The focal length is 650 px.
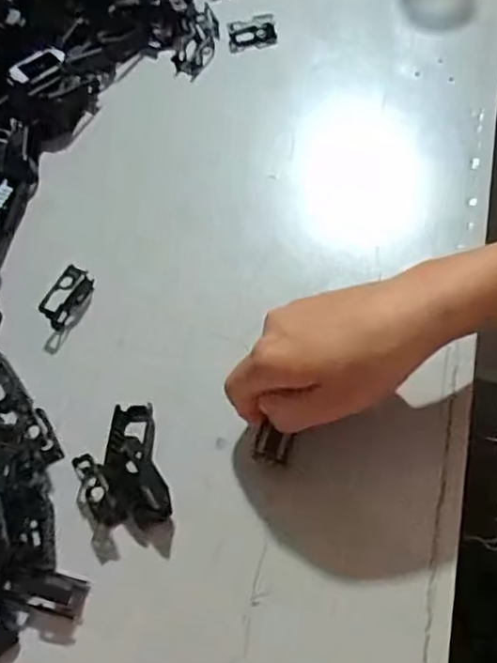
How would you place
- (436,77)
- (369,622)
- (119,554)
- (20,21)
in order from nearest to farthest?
(369,622) < (119,554) < (436,77) < (20,21)

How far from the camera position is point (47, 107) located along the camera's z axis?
0.528 meters

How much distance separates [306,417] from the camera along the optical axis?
31.4 centimetres

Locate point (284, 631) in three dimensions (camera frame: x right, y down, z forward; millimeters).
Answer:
(19, 146, 315)

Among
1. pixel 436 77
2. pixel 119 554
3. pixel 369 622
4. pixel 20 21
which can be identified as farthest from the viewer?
pixel 20 21

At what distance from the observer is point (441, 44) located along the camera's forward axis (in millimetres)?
512

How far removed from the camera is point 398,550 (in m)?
0.325

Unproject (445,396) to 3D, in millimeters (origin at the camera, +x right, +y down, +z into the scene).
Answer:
(113, 37, 358)

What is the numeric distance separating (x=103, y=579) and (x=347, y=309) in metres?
0.187

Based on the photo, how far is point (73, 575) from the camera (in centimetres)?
34.8

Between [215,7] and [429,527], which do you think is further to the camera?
[215,7]

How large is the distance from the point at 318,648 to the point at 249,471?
94 millimetres

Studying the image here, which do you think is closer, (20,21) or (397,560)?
(397,560)

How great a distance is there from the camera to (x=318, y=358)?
0.306m

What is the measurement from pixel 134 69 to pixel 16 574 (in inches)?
15.90

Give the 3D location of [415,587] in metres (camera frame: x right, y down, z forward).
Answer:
(0.083, 0.125, 0.309)

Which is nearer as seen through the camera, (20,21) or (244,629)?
(244,629)

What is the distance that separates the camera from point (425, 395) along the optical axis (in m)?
0.358

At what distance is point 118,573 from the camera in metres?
0.347

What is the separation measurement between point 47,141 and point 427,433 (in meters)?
0.370

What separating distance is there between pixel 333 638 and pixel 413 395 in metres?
0.132

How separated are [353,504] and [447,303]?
0.401ft

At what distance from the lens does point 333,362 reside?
0.301 meters
